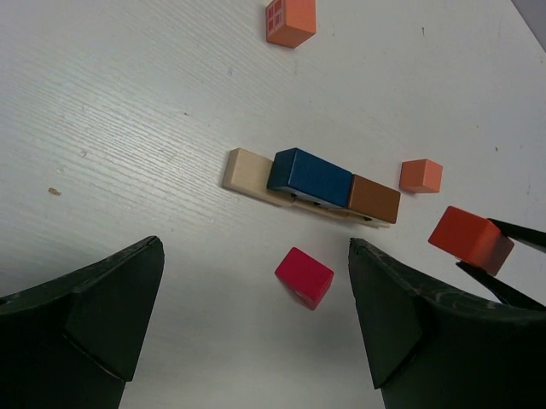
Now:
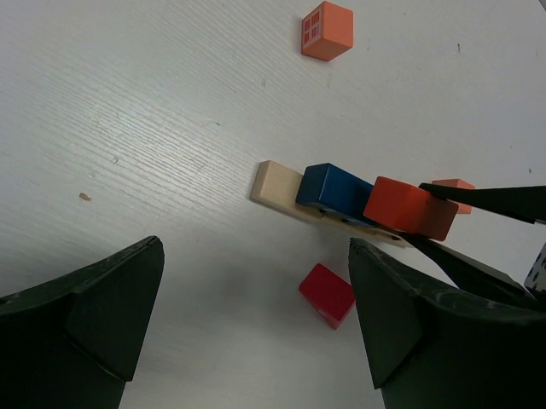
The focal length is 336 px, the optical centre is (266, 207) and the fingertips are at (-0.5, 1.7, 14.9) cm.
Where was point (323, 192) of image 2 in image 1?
[292, 176]
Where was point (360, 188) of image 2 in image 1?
[329, 172]
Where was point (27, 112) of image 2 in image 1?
out of view
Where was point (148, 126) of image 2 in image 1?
[115, 119]
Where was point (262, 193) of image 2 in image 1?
[233, 181]
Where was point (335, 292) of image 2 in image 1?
[311, 274]
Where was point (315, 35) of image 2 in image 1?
[278, 22]
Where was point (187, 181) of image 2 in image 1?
[158, 171]
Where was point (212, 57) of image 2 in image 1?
[177, 47]
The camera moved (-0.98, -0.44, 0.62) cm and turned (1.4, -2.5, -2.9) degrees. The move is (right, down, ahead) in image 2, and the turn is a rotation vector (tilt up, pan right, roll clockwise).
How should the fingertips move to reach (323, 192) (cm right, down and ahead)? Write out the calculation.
In image 1: (292, 176)
Lens distortion: small
With the camera's turn undone = (292, 176) rotated by (-1.4, 2.5, 2.9) degrees = (308, 186)
Shift in x = 308 - 323 = -15 px
Pixels from centre = 308 - 266 = 42 px
Depth = (focal length × move right - pixels from centre × move ahead) / shift = (336 × (-0.98) - 42 × 0.62) / (-15) = (-329.28 - 26.04) / (-15) = -355.32 / (-15) = 23.7 cm
Right of the camera = (x - centre x) × depth / focal length = (323 - 266) × 23.7 / 336 = 4.0 cm
Down from the camera = (y - centre y) × depth / focal length = (192 - 207) × 23.7 / 336 = -1.1 cm
Offset = (right, down, depth) - fingertips = (4.0, -1.1, 23.7) - (-0.5, 1.7, 14.9) = (4.5, -2.8, 8.8) cm
Between the fingers? no
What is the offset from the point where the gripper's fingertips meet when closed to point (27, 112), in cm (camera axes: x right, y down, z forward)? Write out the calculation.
In image 1: out of view, so can't triangulate
Depth ≈ 19.1 cm
Right of the camera ≈ -13.8 cm
Down from the camera ≈ -5.5 cm
Offset = (right, down, depth) - fingertips = (-13.8, -5.5, 19.1) - (-0.5, 1.7, 14.9) = (-13.3, -7.2, 4.2) cm
Between the fingers? no
